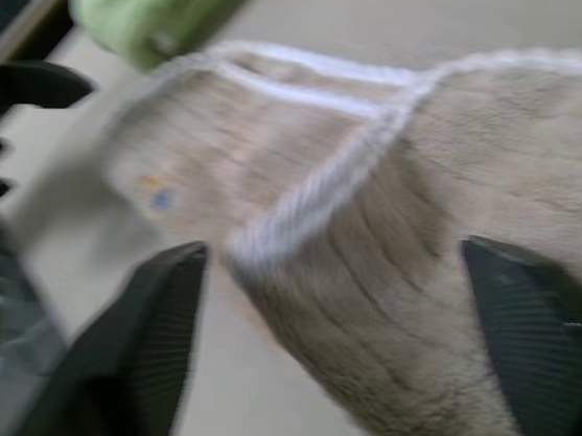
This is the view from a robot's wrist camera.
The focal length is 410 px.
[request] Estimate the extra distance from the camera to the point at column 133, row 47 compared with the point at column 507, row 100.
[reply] 167 millimetres.
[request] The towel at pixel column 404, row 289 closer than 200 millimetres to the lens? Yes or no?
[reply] Yes.
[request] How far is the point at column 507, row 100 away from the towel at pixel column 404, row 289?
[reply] 70 millimetres.
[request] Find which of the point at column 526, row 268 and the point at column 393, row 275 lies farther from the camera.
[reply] The point at column 393, row 275.
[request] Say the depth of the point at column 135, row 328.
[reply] 62 millimetres.
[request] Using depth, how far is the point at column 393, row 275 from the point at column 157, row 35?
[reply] 267 millimetres.
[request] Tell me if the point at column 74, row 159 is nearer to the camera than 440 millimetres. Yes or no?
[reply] Yes.
